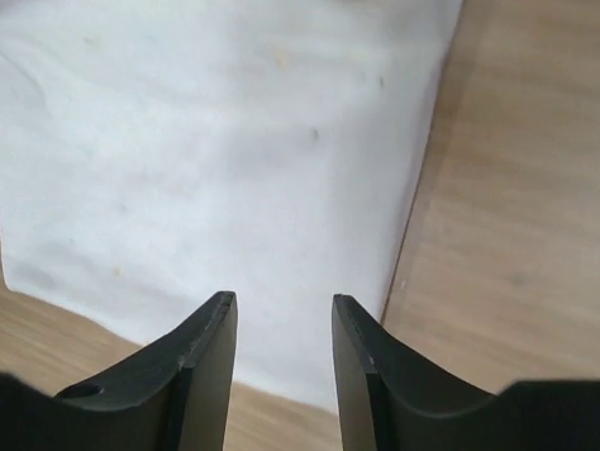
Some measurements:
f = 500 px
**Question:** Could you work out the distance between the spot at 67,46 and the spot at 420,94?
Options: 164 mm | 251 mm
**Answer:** 164 mm

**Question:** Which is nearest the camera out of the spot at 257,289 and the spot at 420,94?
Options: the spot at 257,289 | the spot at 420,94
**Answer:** the spot at 420,94

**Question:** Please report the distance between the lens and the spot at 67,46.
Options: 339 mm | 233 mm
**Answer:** 233 mm

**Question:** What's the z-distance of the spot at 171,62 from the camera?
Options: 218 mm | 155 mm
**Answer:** 218 mm

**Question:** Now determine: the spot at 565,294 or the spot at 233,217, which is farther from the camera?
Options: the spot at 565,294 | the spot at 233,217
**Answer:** the spot at 233,217

